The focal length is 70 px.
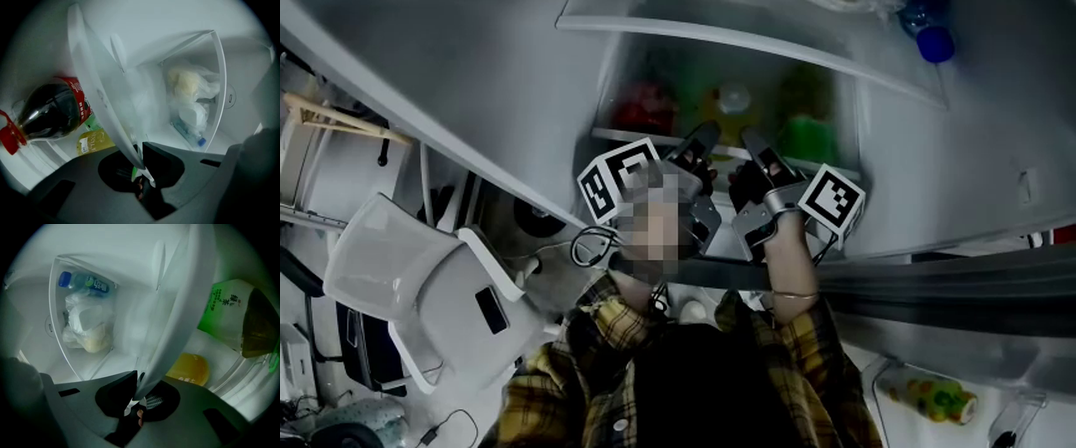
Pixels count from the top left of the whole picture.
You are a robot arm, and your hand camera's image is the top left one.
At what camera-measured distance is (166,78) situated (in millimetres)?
306

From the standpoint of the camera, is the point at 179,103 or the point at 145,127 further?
the point at 145,127

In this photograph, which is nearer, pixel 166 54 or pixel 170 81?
pixel 166 54

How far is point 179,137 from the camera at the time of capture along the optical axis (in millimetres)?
331

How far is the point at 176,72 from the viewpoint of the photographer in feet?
0.726

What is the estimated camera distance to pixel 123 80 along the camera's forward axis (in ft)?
0.951

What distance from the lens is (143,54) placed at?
0.157 metres

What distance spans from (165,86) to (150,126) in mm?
262

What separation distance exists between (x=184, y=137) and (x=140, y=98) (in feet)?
1.069

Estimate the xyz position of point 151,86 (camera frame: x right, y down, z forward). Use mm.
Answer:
(60, -128, 334)

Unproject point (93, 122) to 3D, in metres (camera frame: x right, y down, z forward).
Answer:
(-0.151, 0.036, 0.183)

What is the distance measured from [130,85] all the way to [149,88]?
0.102 meters

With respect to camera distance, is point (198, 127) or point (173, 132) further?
point (173, 132)

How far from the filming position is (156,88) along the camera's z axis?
343 millimetres

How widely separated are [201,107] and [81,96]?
0.327 m

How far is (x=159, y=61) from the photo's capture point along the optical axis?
0.273 metres

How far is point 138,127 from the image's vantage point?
0.406m
